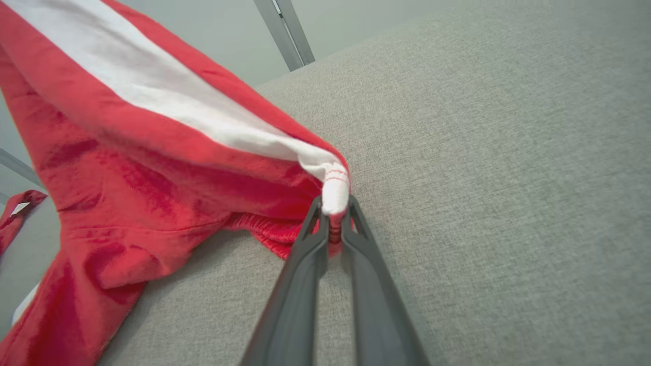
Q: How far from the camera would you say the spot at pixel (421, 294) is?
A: Roughly 113 millimetres.
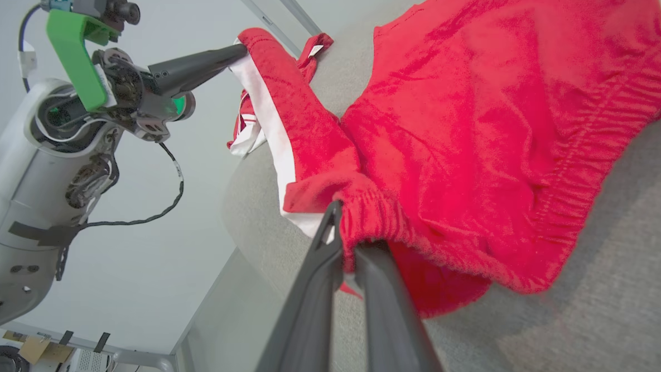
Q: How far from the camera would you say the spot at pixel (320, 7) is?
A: Roughly 937 millimetres.
